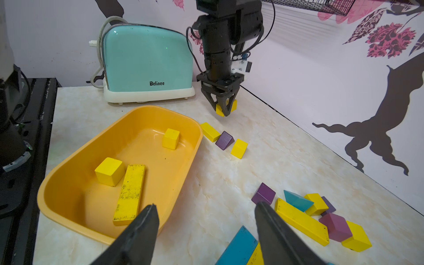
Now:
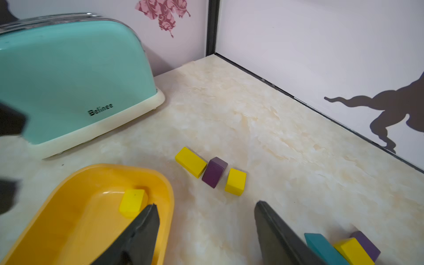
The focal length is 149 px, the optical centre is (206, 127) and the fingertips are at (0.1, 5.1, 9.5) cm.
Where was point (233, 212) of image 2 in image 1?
[234, 166]
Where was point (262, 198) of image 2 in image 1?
[256, 165]
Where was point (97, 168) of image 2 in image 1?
[155, 108]
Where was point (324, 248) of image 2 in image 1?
[296, 201]
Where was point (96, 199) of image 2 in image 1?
[144, 132]
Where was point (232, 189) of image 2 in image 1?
[236, 151]
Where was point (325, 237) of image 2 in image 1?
[299, 195]
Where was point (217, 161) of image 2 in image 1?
[227, 135]
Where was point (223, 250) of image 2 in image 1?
[225, 181]
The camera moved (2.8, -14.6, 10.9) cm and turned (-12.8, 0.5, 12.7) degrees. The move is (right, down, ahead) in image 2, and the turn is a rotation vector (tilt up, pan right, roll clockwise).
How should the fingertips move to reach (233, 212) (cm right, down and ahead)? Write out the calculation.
Match in image 1: (234, 166)
Lens distortion: small
With the camera's turn undone = (234, 166) rotated by (12.8, -0.5, -12.7) degrees = (236, 125)
Disparity in y = 125 − 212 = -87 px
Pixels from centre = 125 − 127 = -2 px
Depth = (focal length × move down − pixels from centre × move ahead) ÷ disparity = (149 × (-14.6) − (-2) × 10.9) ÷ (-87) = (-2175.4 − (-21.8)) ÷ (-87) = -2153.6 ÷ (-87) = 24.8 cm
Right of the camera ≈ 4.5 cm
Down from the camera ≈ 13.3 cm
From the fingertips = (right, down, depth) − fingertips = (4.5, 13.3, 24.8) − (0.1, 5.1, 9.5) = (4.4, 8.2, 15.3) cm
If I closed now, would that point be between the fingertips? no
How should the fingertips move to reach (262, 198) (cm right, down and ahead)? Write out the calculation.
Match in image 1: (256, 165)
Lens distortion: small
With the camera's turn undone = (256, 165) rotated by (12.8, -0.5, -12.7) degrees = (257, 120)
Disparity in y = 120 − 198 = -78 px
Pixels from centre = 120 − 127 = -7 px
Depth = (focal length × move down − pixels from centre × move ahead) ÷ disparity = (149 × (-14.6) − (-7) × 10.9) ÷ (-78) = (-2175.4 − (-76.3)) ÷ (-78) = -2099.1 ÷ (-78) = 26.9 cm
Right of the camera ≈ 10.2 cm
Down from the camera ≈ 12.0 cm
From the fingertips = (right, down, depth) − fingertips = (10.2, 12.0, 26.9) − (0.1, 5.1, 9.5) = (10.1, 6.9, 17.4) cm
If I closed now, would that point be between the fingertips? no
